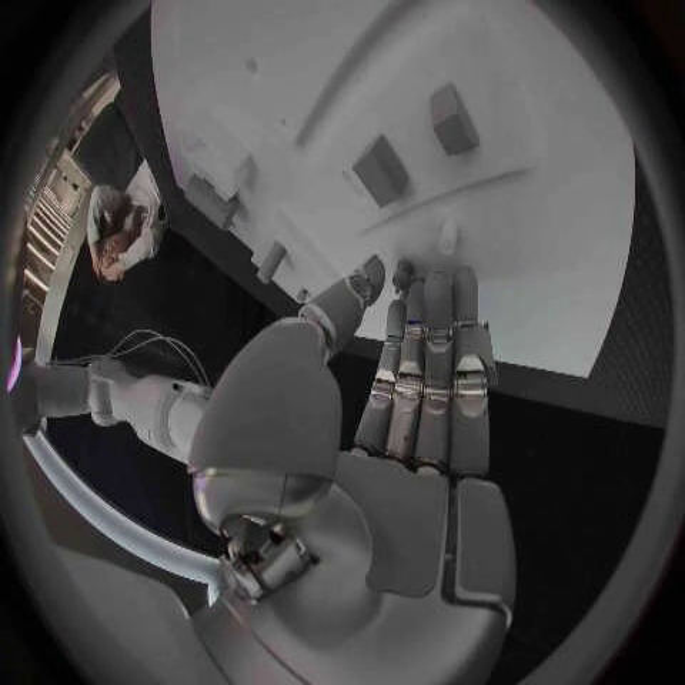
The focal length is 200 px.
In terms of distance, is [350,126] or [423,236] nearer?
[350,126]

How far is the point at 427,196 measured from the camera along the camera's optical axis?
7.9 centimetres

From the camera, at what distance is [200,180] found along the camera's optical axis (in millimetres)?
138

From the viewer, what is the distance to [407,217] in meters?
0.102

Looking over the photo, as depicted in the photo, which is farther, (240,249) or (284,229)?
(240,249)

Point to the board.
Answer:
(543, 214)

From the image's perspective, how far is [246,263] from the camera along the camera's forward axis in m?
0.360

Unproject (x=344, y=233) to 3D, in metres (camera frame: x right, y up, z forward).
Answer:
(-0.001, 0.068, 0.142)

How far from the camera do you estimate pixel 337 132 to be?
7.5cm

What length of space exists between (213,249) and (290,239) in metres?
0.355

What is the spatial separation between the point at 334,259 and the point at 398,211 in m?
0.094

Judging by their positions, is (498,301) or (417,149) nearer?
(417,149)

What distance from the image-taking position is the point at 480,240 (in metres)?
0.087

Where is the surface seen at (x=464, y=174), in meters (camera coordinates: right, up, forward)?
(0.049, 0.056, 0.060)

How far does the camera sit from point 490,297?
0.115m

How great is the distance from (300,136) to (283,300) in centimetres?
40.8

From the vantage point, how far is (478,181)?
6.3 centimetres

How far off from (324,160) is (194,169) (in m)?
0.151
